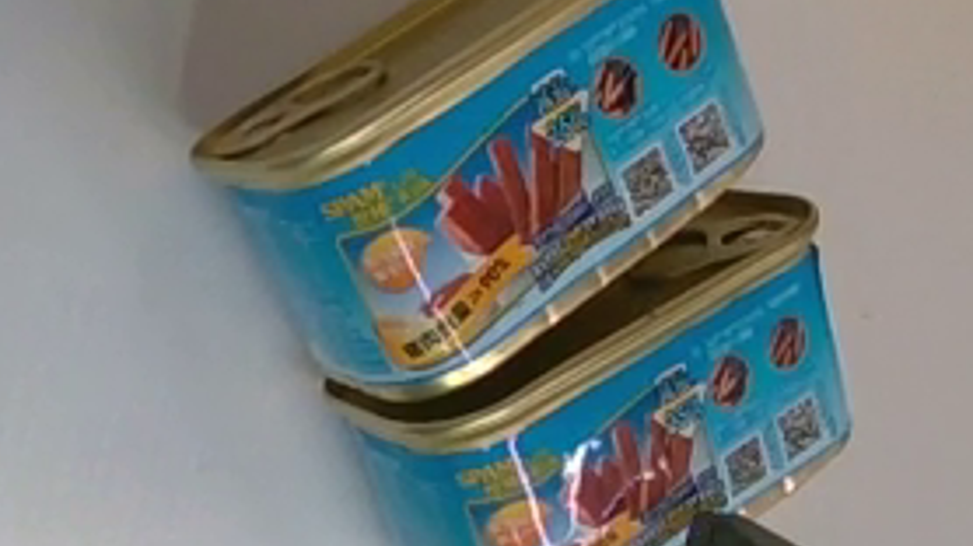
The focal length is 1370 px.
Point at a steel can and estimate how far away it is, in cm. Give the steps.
Location: (446, 183)
Edges: (285, 289), (722, 18)
Apparent size = √((722 − 285)² + (289 − 18)²) = 514 px
Real size ≈ 9.3 cm
Depth = focal length × real size / apparent size = 1370 × 9.3 / 514 = 24.8 cm
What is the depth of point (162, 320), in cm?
26.4
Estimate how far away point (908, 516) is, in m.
0.36
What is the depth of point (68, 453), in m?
0.26
